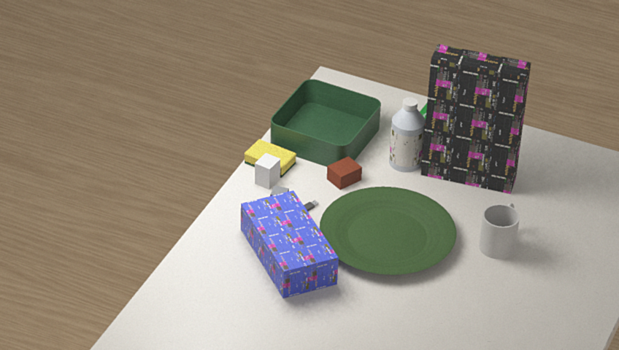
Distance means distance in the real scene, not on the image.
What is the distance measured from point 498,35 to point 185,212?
1256mm

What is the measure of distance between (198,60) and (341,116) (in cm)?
151.7

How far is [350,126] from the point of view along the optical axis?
376.8 cm

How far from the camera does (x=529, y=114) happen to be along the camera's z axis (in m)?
5.09

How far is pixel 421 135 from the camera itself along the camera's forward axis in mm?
3612

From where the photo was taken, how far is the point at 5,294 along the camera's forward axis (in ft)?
14.51

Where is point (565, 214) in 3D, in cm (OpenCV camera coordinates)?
(51.1, 7.8, 356.5)

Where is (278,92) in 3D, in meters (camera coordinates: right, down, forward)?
(-0.089, -0.238, 5.134)

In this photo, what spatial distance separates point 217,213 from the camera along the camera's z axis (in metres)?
3.53

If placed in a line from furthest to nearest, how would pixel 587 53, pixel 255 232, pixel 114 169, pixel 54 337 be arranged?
pixel 587 53 → pixel 114 169 → pixel 54 337 → pixel 255 232

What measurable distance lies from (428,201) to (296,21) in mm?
1964

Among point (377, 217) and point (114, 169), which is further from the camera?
point (114, 169)

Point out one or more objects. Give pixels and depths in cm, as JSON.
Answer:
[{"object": "plate", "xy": [388, 230], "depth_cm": 350.1}, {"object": "sponge", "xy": [271, 150], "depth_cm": 365.3}]

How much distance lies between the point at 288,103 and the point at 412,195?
361 mm

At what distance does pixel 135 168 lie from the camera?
4.83 meters

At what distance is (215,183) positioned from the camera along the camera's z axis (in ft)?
15.73

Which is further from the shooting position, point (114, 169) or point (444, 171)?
point (114, 169)

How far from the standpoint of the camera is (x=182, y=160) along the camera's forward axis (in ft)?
15.97
